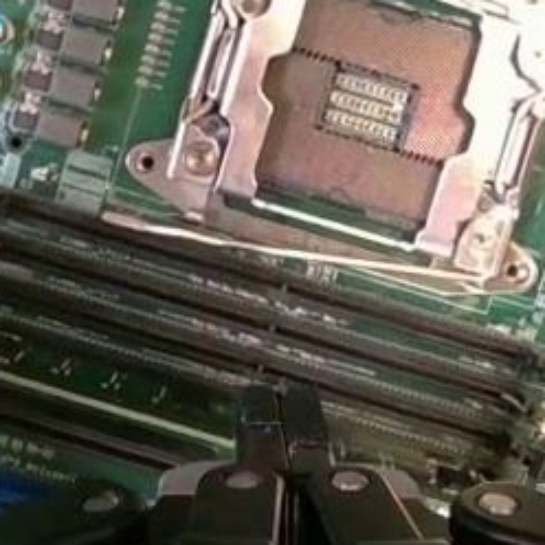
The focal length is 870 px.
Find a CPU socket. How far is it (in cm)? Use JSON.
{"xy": [374, 86], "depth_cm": 20.8}
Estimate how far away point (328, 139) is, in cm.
20.8
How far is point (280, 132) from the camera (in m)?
0.208
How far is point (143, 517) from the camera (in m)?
0.102
